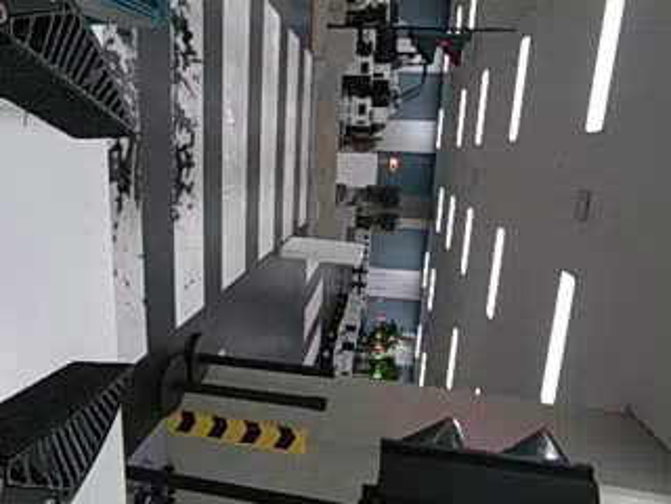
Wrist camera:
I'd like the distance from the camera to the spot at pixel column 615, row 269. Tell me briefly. I'd say 3.26 m.
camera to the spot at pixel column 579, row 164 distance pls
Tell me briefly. It's 4.00 m away.
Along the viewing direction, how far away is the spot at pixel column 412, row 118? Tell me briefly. 12.95 m, roughly.
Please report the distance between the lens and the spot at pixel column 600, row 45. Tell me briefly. 3.69 m.
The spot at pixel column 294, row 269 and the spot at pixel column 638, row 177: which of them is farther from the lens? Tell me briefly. The spot at pixel column 294, row 269, I'd say.
